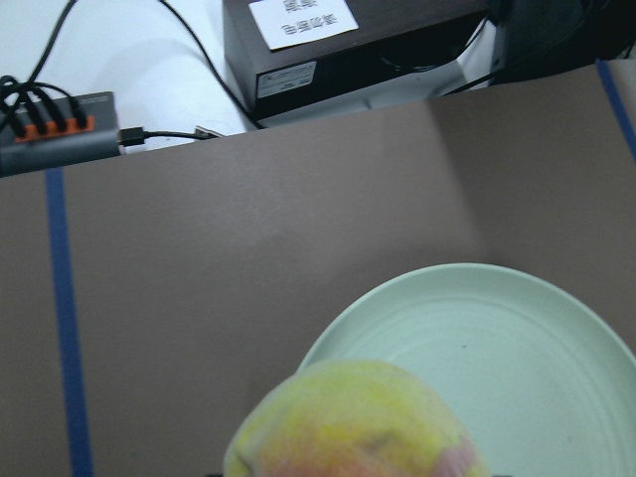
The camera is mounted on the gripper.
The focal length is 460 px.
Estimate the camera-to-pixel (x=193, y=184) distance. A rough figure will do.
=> 11 in
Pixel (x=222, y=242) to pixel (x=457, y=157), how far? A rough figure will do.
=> 7 in
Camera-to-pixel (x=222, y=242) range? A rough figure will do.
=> 11 in
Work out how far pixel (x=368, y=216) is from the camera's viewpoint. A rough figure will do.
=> 12 in
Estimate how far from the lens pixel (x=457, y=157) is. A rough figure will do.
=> 13 in
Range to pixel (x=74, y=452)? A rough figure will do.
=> 9 in
